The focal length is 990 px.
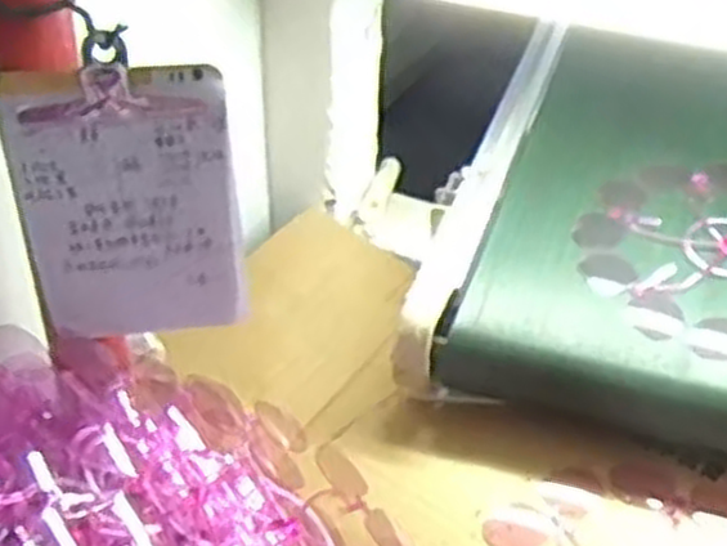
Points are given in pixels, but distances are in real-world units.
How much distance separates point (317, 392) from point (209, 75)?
446 mm

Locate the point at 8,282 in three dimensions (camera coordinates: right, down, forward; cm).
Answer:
(-26.6, 0.7, 75.1)

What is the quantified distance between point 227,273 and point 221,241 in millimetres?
33

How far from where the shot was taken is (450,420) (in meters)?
0.961

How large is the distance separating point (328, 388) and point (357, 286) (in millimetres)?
148

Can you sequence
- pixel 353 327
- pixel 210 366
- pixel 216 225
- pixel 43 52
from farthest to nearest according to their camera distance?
pixel 353 327
pixel 210 366
pixel 216 225
pixel 43 52

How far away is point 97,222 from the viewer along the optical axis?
2.276ft

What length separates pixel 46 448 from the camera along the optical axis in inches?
25.38

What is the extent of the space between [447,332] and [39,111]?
0.436m

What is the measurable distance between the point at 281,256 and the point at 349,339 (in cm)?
11.6

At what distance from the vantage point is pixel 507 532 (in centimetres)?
83.1

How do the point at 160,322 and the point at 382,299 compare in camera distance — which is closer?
the point at 160,322

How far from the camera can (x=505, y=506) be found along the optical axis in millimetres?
854

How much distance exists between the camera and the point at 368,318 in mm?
1113

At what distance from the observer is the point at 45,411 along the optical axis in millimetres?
655

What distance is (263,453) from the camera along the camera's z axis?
0.786 meters

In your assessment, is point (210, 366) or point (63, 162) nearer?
point (63, 162)

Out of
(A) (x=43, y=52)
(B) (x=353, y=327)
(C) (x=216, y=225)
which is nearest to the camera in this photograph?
(A) (x=43, y=52)

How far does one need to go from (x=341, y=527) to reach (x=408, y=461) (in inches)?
4.89

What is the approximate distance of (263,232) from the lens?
117.3 cm

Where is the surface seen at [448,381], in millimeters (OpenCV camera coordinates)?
(81, 104, 945)

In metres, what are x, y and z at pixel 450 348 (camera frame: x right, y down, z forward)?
(0.083, 0.071, 0.936)

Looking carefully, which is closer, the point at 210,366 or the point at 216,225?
the point at 216,225
